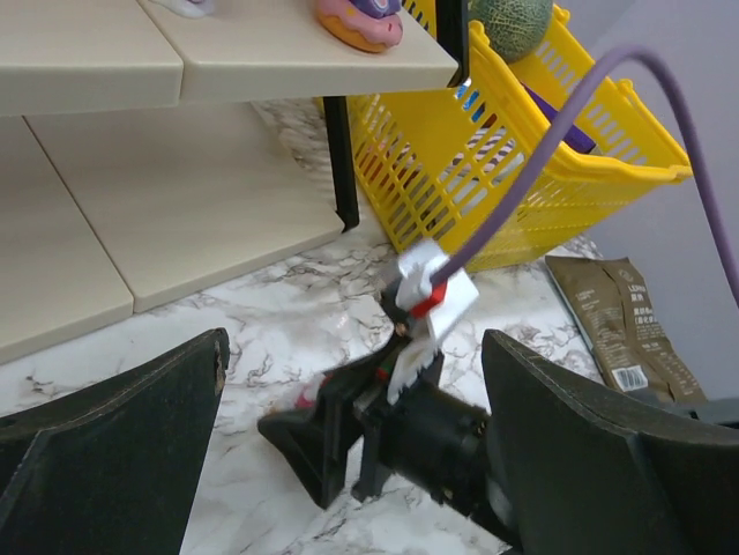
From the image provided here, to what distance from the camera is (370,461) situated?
0.252m

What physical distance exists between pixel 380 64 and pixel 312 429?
0.231m

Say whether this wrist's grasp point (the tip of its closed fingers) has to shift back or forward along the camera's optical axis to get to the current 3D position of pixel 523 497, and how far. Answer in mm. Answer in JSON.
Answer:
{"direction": "back", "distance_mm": 40}

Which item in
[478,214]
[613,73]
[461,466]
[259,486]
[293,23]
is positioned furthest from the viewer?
[613,73]

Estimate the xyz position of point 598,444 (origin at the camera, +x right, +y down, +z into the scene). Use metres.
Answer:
(0.037, 0.026, 0.073)

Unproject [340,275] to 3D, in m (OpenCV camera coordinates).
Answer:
(-0.035, -0.008, 0.493)

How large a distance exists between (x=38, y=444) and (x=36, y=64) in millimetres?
151

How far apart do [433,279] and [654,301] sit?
772mm

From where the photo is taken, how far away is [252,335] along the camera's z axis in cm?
40.3

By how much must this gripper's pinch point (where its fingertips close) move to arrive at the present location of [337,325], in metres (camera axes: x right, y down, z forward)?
(-0.028, 0.024, 0.307)

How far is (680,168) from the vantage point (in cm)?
49.5

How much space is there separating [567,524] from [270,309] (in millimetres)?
368

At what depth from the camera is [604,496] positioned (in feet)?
0.233

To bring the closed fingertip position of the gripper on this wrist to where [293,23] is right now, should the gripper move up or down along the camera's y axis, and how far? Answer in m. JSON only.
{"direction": "up", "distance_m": 0.170}

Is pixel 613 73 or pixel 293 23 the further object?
pixel 613 73

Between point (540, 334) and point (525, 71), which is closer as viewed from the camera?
point (540, 334)

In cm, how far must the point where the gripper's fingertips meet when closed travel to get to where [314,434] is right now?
14.9

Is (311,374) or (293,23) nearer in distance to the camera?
(293,23)

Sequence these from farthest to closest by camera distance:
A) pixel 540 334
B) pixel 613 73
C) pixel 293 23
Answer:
pixel 613 73 → pixel 540 334 → pixel 293 23

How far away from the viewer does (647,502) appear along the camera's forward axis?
2.38 inches

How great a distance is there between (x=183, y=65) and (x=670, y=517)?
221mm

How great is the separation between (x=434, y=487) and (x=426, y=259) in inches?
4.86

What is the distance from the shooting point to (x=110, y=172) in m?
0.390

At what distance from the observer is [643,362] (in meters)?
0.649

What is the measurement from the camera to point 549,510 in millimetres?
94

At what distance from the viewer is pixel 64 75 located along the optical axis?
6.43 inches

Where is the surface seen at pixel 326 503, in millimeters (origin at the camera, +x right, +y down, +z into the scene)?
(-28, 132, 270)
